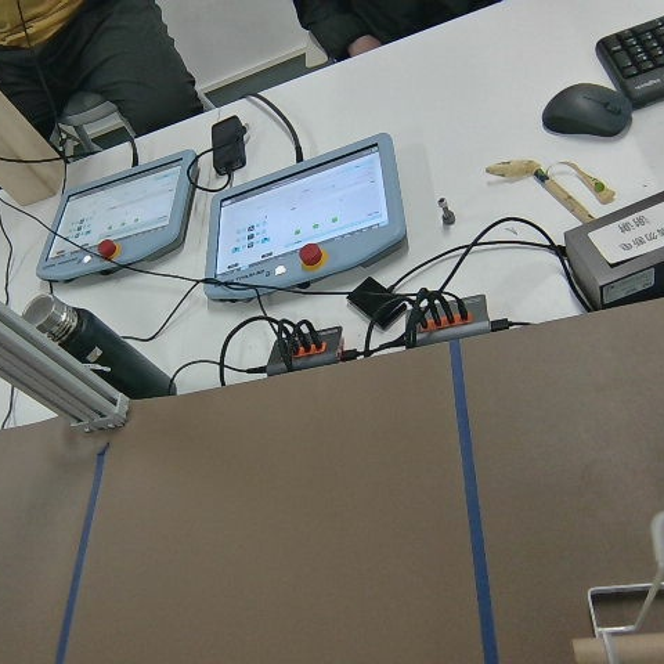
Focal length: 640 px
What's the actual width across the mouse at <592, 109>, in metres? The width of the mouse at <592, 109> is 0.065 metres.
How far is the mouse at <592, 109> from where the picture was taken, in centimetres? The mouse at <592, 109> is at a depth of 79.3 centimetres.
